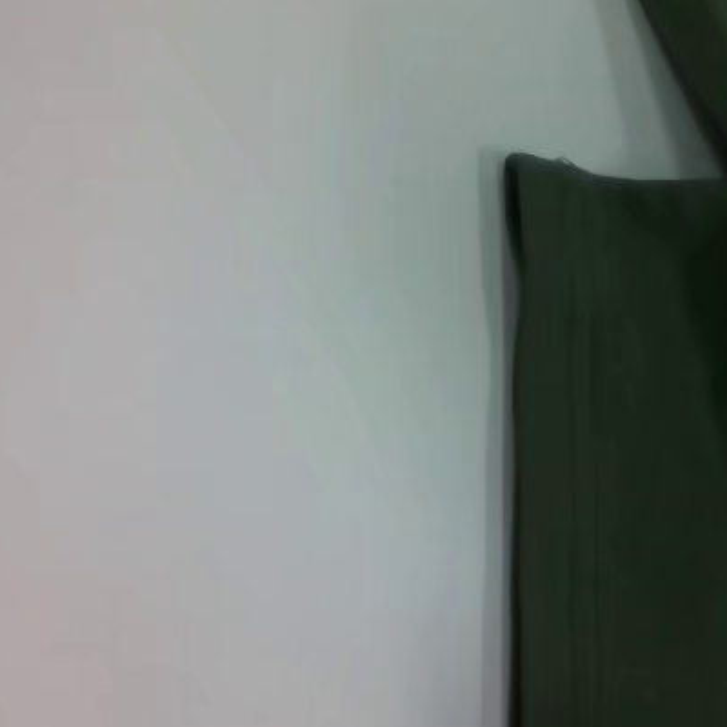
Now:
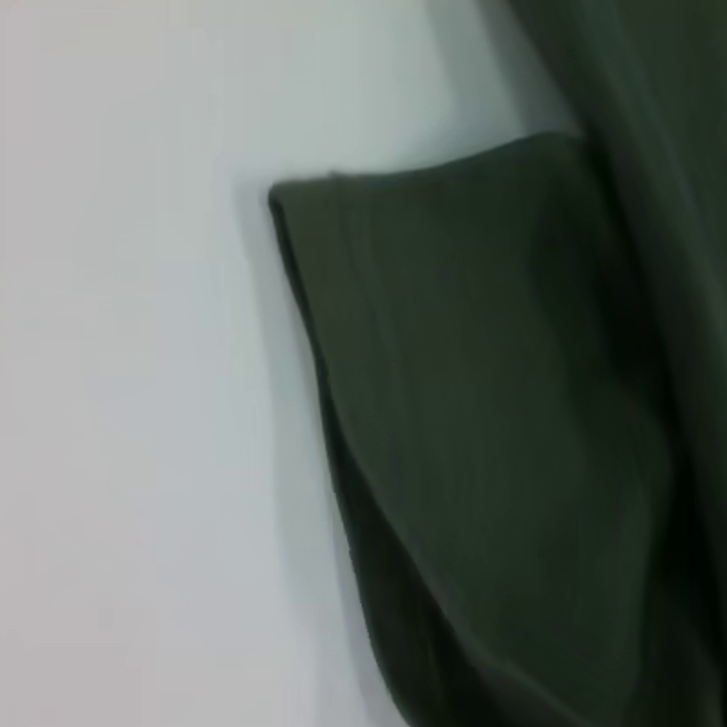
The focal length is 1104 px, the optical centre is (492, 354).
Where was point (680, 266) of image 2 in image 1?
out of view
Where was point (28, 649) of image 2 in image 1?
[278, 529]
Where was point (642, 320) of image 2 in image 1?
out of view
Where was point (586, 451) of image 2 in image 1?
out of view
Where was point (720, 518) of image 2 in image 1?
out of view
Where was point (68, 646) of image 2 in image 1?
[309, 533]
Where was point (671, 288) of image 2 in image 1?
out of view
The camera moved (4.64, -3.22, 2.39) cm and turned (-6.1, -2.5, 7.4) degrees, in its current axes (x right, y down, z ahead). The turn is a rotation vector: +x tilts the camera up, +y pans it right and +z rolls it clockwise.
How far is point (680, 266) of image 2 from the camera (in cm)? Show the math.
In image 1: out of view, so can't triangulate
Depth: about 23.1 cm
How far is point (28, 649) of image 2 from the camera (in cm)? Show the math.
In image 1: (278, 529)
Lens distortion: small
With the camera's turn undone = (278, 529) rotated by (6.1, 2.5, -7.4) degrees = (346, 432)
Shift in x = 346 - 28 = 318 px
Pixels from centre = 346 - 492 = -146 px
Depth = (focal length * move right - pixels from centre * move ahead) / shift = (1104 * 4.64 - (-146) * 2.39) / 318 = (5122.56 - (-348.94)) / 318 = 5471.5 / 318 = 17.2 cm
